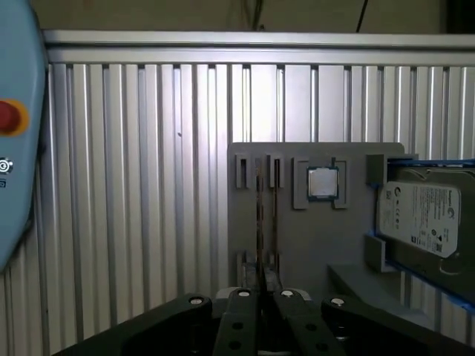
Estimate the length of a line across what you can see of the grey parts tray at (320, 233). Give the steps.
Actual span ≈ 18.1 cm
Edge pixels: (315, 143), (315, 299)
Span in the image = 299 − 143 = 156 px
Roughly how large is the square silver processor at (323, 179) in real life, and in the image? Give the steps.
Actual span ≈ 3.5 cm
Edge pixels: (323, 167), (323, 199)
Span in the image = 199 − 167 = 32 px
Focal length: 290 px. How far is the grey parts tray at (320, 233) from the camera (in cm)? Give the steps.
Depth = focal length × actual span ÷ span in the image = 290 × 18.1 ÷ 156 = 33.6 cm
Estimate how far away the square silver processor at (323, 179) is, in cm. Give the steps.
Depth = focal length × actual span ÷ span in the image = 290 × 3.5 ÷ 32 = 31.7 cm
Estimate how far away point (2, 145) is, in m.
0.294
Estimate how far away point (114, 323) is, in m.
0.341
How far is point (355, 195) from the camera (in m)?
0.337
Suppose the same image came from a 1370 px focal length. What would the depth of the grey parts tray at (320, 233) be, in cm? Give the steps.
Depth = focal length × actual span ÷ span in the image = 1370 × 18.1 ÷ 156 = 159.0 cm
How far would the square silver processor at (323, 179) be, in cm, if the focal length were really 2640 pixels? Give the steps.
Depth = focal length × actual span ÷ span in the image = 2640 × 3.5 ÷ 32 = 288.8 cm
